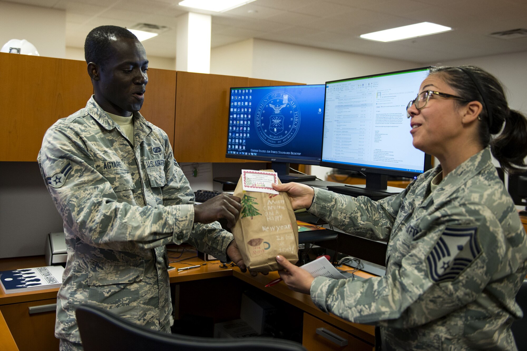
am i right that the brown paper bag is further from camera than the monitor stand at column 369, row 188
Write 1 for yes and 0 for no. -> 0
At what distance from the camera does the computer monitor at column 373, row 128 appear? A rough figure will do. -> 2.1 m
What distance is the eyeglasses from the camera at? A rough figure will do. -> 1.5 m
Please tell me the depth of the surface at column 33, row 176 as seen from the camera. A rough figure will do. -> 2.3 m
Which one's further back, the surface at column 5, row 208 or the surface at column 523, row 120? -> the surface at column 5, row 208
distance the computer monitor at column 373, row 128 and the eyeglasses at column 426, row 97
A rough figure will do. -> 0.5 m
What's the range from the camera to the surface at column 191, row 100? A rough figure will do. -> 2.5 m
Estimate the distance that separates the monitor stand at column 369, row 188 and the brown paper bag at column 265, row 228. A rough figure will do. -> 0.6 m
